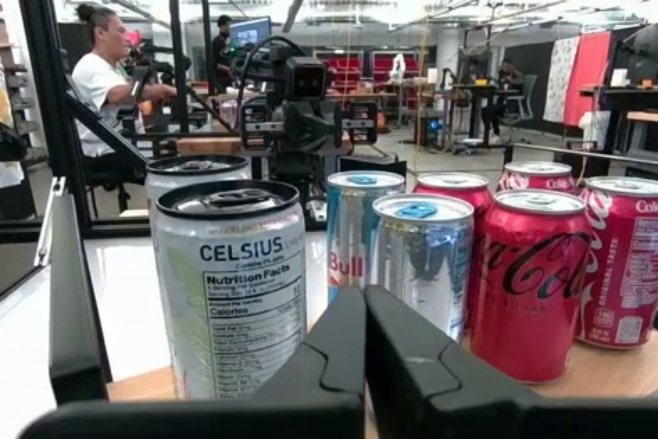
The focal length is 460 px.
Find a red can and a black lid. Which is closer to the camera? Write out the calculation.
Red can: pixel (632, 204), depth ≈ 30.5 cm
Black lid: pixel (222, 200), depth ≈ 16.9 cm
Comparison: 16.9 < 30.5
Closer to the camera: black lid
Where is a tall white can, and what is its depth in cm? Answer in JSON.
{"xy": [228, 232], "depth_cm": 15.1}
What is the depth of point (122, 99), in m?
2.324
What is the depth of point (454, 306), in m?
0.234
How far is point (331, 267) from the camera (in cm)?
31.8
